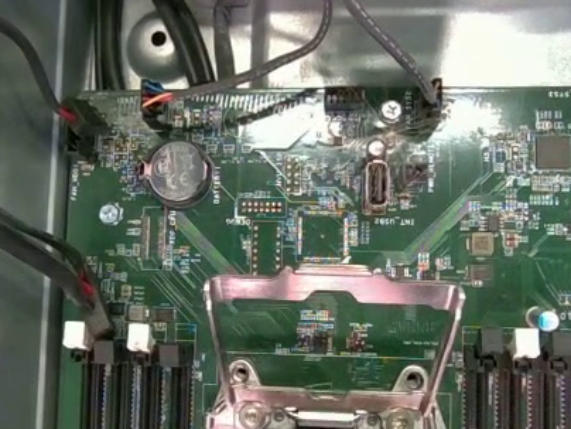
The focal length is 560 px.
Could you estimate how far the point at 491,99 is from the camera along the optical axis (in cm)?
19.0

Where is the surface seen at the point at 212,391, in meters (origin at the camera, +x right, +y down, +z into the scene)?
(-0.024, 0.058, 0.181)

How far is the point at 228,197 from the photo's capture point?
0.190 m

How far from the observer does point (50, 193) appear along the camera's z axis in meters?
0.187

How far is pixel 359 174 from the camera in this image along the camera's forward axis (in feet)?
0.620

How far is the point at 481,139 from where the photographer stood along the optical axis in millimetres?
188

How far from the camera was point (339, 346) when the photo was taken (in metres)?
0.181

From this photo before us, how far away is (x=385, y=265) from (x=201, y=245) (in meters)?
0.061

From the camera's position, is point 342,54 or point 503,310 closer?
point 503,310

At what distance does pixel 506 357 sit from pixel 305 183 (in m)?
0.083

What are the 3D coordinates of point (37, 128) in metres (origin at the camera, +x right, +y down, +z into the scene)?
(-0.080, -0.028, 0.179)

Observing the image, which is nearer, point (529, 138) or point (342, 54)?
point (529, 138)

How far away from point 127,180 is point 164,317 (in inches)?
1.92

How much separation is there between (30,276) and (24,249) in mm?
49

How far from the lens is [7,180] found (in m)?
0.161

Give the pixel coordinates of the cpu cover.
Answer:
(337, 278)

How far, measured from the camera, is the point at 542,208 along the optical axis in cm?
18.4

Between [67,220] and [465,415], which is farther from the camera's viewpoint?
[67,220]
